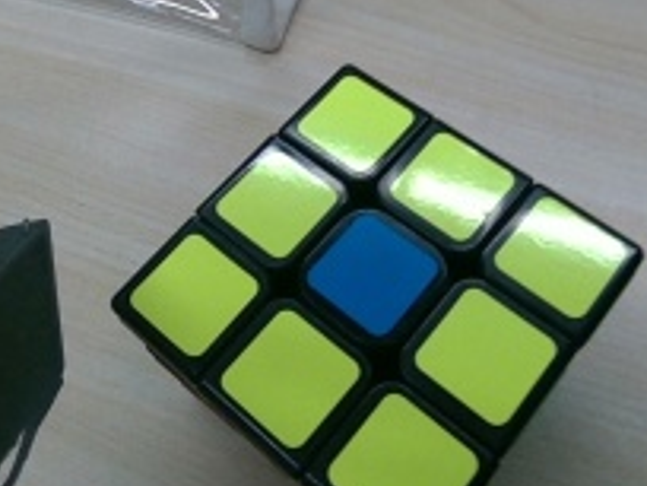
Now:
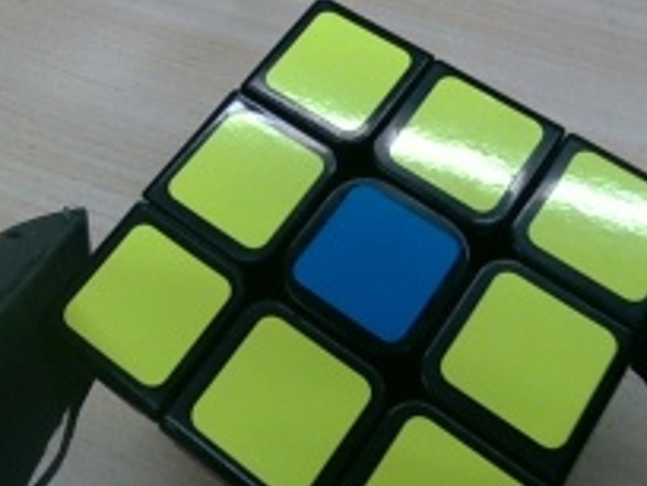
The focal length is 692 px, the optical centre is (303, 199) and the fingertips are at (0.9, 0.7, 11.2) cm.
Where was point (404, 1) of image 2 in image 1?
[409, 76]
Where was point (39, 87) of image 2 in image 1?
[88, 151]
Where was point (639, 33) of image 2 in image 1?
[619, 104]
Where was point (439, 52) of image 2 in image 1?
[437, 113]
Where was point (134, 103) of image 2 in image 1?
[170, 166]
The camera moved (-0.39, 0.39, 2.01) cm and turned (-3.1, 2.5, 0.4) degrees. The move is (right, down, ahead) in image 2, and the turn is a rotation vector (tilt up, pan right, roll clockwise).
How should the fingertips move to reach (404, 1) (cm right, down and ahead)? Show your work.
Match in image 1: (409, 76)
Lens distortion: small
Without the rotation = (409, 76) rotated by (3.1, -2.5, -0.4) degrees = (378, 37)
Shift in y = 37 - 1 = 36 px
Pixels from centre = 37 - 199 = -162 px
Depth = (focal length * move down - pixels from centre * move ahead) / shift = (692 * 0.39 - (-162) * 2.01) / 36 = (269.88 - (-325.62)) / 36 = 595.5 / 36 = 16.5 cm
Right of the camera = (x - centre x) * depth / focal length = (404 - 303) * 16.5 / 692 = 2.4 cm
Down from the camera = (y - centre y) * depth / focal length = (1 - 199) * 16.5 / 692 = -4.7 cm
Offset = (right, down, depth) - fingertips = (2.4, -4.7, 16.5) - (0.9, 0.7, 11.2) = (1.5, -5.4, 5.3) cm
Would the fingertips close on that exact spot? no
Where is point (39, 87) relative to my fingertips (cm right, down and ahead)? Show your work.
Match in image 1: (88, 151)
Lens distortion: small
Without the rotation = (88, 151) rotated by (3.1, -2.5, -0.4) degrees = (53, 114)
Shift in y = 114 - 87 = 27 px
Pixels from centre = 114 - 199 = -85 px
Depth = (focal length * move down - pixels from centre * move ahead) / shift = (692 * 0.39 - (-85) * 2.01) / 27 = (269.88 - (-170.85)) / 27 = 440.73 / 27 = 16.3 cm
Right of the camera = (x - centre x) * depth / focal length = (39 - 303) * 16.3 / 692 = -6.2 cm
Down from the camera = (y - centre y) * depth / focal length = (87 - 199) * 16.3 / 692 = -2.6 cm
Offset = (right, down, depth) - fingertips = (-6.2, -2.6, 16.3) - (0.9, 0.7, 11.2) = (-7.1, -3.3, 5.1) cm
Would the fingertips close on that exact spot? no
